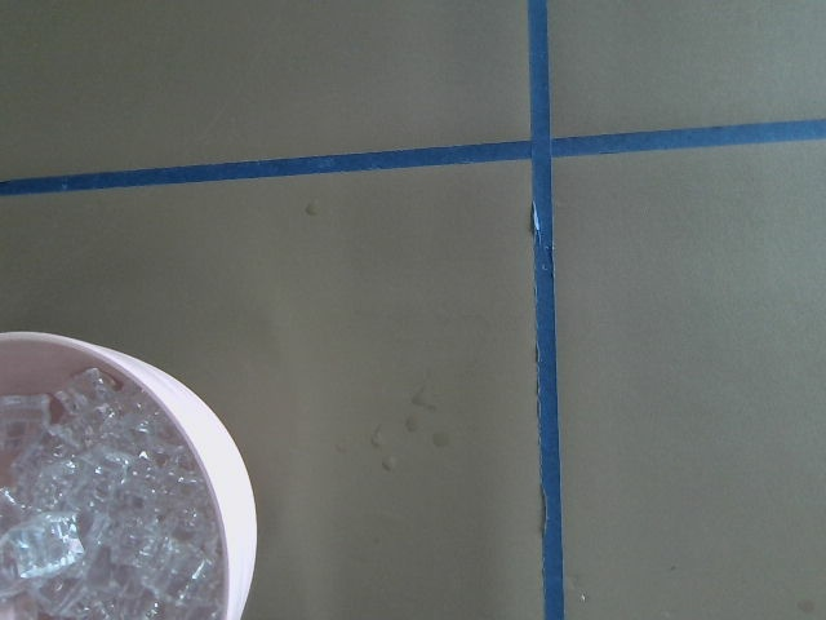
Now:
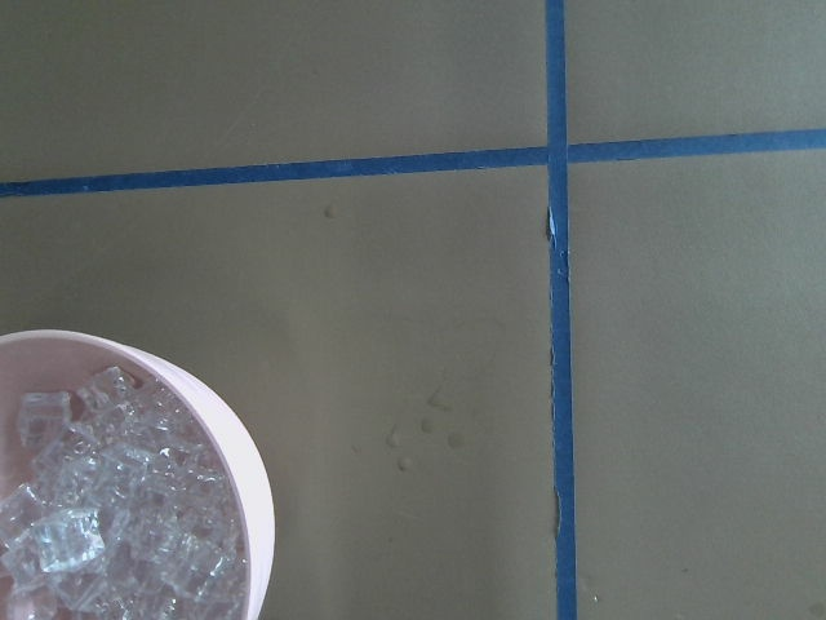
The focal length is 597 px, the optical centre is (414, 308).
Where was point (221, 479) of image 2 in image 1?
[202, 481]
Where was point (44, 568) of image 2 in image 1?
[22, 574]
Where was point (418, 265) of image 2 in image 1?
[402, 262]
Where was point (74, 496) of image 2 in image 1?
[52, 500]
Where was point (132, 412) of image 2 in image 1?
[112, 414]
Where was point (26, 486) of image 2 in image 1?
[5, 490]
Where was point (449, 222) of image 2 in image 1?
[432, 218]
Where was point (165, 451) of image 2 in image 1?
[144, 454]
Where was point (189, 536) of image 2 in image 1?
[169, 539]
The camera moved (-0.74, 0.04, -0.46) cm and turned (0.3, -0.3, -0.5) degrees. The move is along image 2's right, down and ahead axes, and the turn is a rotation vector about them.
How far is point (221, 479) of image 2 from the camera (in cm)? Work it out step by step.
Match in image 1: (202, 481)
Lens distortion: small
With the camera's turn undone = (202, 481) rotated by (-0.3, 0.3, 0.5) degrees = (204, 482)
Disparity in x = 204 − 221 = -17 px
Pixels from centre = 204 − 414 = -210 px
Depth = (focal length × move right − pixels from centre × move ahead) / disparity = (597 × (-0.74) − (-210) × (-0.46)) / (-17) = (-441.78 − 96.6) / (-17) = -538.38 / (-17) = 31.7 cm
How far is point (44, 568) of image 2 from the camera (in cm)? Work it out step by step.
Match in image 1: (22, 574)
Lens distortion: small
With the camera's turn undone = (22, 574) rotated by (-0.3, 0.3, 0.5) degrees = (23, 573)
Disparity in x = 23 − 44 = -21 px
Pixels from centre = 23 − 414 = -391 px
Depth = (focal length × move right − pixels from centre × move ahead) / disparity = (597 × (-0.74) − (-391) × (-0.46)) / (-21) = (-441.78 − 179.86) / (-21) = -621.64 / (-21) = 29.6 cm
